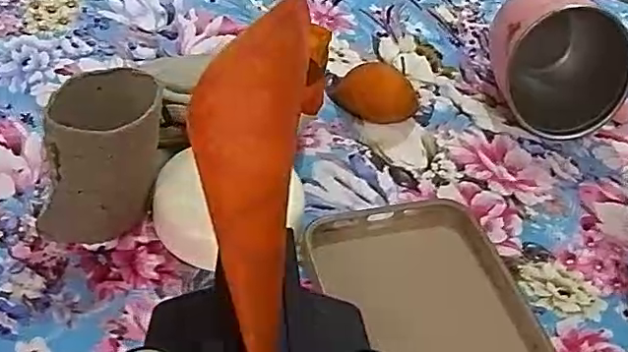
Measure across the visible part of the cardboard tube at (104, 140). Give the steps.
Actual size ≈ 6.7 cm
Edges: (99, 243), (109, 69)
Size in the image = √((109 − 99)² + (243 − 69)²) = 174 px
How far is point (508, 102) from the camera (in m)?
0.301
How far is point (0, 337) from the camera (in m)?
0.186
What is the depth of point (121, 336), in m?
0.194
